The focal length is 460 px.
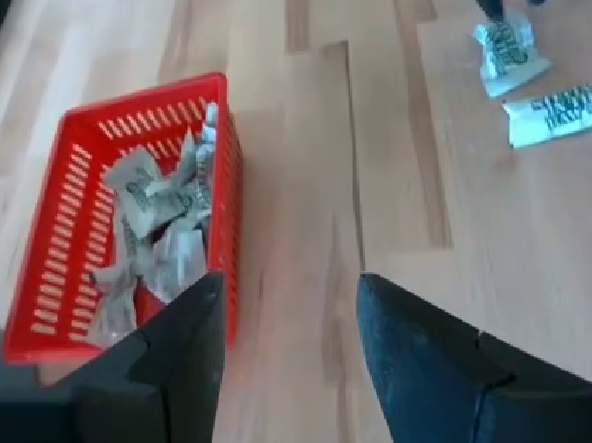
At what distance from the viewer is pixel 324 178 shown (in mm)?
269

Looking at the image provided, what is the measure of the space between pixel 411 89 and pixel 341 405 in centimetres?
18.2

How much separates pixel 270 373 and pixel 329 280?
0.183 feet

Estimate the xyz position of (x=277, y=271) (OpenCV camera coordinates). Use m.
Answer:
(-0.011, 0.027, 0.251)

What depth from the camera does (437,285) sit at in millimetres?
227

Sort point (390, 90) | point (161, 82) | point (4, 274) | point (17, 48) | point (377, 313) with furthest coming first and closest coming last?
point (17, 48) > point (161, 82) > point (4, 274) > point (390, 90) > point (377, 313)

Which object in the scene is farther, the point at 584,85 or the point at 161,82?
the point at 161,82

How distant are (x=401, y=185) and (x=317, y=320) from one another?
8.6 centimetres

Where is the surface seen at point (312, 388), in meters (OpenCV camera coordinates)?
(0.007, 0.080, 0.221)

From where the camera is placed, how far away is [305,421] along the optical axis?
0.215m

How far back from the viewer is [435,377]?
0.239ft

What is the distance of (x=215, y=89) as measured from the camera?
0.251 meters

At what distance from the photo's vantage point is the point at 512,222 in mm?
230

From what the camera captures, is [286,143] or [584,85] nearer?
[584,85]

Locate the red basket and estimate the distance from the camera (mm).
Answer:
(64,223), 255 mm

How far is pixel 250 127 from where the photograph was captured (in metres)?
0.300

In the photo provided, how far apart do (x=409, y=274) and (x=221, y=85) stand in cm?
13.8

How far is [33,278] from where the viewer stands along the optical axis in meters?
0.229
